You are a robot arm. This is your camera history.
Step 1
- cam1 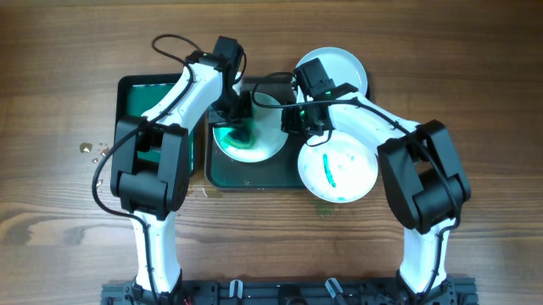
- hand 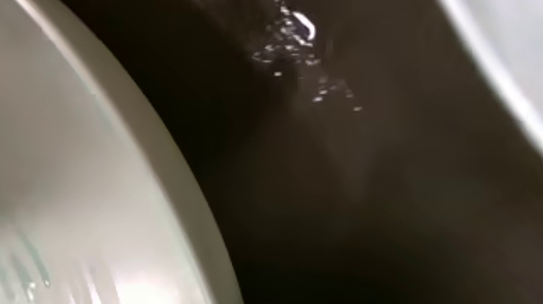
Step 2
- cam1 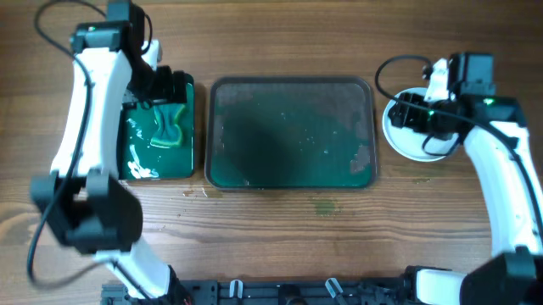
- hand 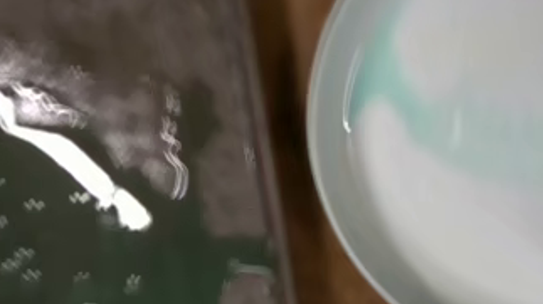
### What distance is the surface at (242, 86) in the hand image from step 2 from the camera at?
The depth is 24.9 cm.

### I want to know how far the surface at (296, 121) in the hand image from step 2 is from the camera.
The depth is 24.5 cm.

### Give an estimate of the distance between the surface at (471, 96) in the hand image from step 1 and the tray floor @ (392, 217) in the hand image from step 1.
The distance is about 2.1 cm.

